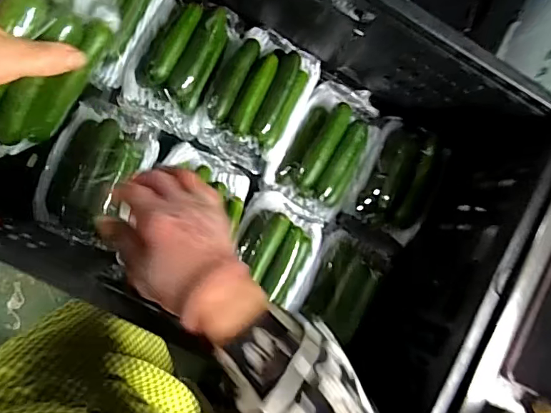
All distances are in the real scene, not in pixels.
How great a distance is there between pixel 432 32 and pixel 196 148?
317mm

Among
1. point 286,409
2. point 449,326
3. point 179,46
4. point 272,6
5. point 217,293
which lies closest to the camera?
point 286,409

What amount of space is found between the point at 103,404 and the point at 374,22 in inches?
19.39

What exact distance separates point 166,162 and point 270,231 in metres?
0.159

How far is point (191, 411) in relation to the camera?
64.8cm

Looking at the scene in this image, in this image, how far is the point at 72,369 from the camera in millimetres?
489

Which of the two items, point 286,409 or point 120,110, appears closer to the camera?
point 286,409

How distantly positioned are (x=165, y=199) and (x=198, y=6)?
30.5 cm

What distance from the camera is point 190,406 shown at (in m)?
0.647

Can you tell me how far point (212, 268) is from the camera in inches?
13.56

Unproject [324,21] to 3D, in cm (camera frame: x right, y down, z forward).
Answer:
(6.1, -23.3, 58.1)

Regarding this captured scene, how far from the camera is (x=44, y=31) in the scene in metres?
0.305

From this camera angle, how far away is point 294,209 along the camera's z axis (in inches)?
24.74

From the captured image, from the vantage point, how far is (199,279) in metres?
0.340

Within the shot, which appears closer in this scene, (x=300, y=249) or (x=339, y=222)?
(x=300, y=249)

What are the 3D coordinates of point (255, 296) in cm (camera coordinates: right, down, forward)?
(-1.6, 6.9, 35.2)

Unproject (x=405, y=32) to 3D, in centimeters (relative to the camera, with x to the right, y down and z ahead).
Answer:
(13.2, -17.7, 47.5)

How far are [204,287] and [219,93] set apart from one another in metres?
0.315

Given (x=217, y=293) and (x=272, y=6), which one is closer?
(x=217, y=293)

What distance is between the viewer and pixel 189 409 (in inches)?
25.44

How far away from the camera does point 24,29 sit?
0.295 m

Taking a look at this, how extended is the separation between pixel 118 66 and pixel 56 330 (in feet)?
1.088

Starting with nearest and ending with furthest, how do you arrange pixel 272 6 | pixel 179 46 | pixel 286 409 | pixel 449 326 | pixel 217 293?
pixel 286 409
pixel 217 293
pixel 449 326
pixel 179 46
pixel 272 6
